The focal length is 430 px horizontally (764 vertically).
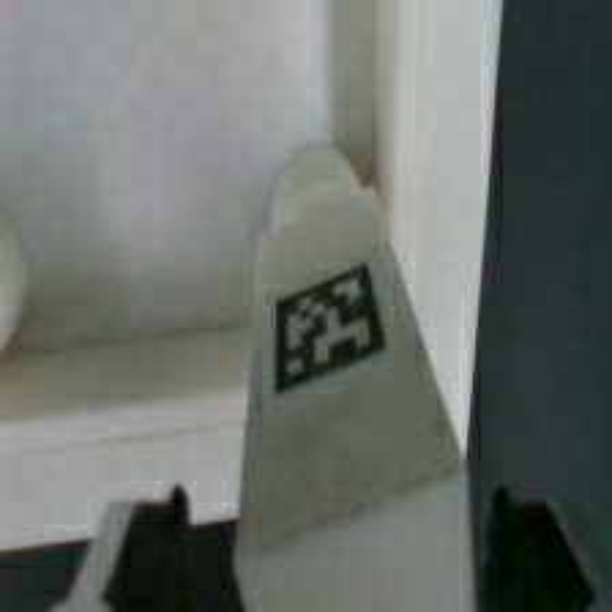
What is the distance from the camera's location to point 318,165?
0.13 metres

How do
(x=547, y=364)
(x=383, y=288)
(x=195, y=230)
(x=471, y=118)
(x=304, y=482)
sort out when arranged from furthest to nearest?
(x=547, y=364) > (x=195, y=230) > (x=471, y=118) > (x=383, y=288) > (x=304, y=482)

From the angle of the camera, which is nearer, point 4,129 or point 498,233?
point 4,129

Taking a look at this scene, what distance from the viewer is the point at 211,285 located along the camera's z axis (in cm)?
15.2

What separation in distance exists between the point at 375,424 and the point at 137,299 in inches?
4.35

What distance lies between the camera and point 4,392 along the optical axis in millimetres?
140

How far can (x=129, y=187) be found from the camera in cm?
14.2

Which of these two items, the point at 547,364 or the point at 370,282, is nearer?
the point at 370,282

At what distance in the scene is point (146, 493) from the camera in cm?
13.9

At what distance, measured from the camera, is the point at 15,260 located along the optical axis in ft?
0.46

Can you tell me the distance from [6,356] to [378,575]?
0.486 ft

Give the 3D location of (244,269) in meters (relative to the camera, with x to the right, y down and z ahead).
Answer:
(-0.023, -0.006, 0.151)

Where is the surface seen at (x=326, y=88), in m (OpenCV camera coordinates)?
(0.005, -0.038, 0.138)

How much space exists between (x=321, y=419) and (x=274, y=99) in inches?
3.28

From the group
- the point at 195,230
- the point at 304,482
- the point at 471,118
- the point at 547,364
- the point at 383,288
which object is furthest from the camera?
the point at 547,364

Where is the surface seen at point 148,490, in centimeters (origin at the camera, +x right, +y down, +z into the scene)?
(-5.2, 3.4, 13.9)

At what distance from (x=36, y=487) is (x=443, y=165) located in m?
0.14

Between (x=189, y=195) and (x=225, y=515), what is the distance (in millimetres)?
61

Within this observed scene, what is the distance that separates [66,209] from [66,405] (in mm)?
36

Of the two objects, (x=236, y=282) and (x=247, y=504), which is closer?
(x=247, y=504)

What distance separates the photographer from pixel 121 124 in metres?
0.14

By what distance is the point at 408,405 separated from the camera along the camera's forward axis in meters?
0.07

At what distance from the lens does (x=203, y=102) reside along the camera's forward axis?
5.38 inches
